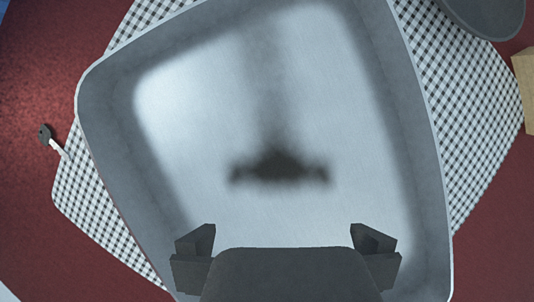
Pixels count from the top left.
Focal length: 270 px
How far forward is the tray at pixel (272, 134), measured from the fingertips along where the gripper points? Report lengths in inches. Estimated 1.8 in.
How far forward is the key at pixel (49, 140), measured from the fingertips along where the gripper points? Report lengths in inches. Estimated 1.8 in.
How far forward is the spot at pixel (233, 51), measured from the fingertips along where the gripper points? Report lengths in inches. Estimated 1.9 in.
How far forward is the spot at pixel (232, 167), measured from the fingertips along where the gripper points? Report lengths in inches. Estimated 1.7 in.
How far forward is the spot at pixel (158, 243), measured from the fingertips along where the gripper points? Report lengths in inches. Estimated 0.6 in.
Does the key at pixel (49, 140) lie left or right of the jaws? From what I can see, left.
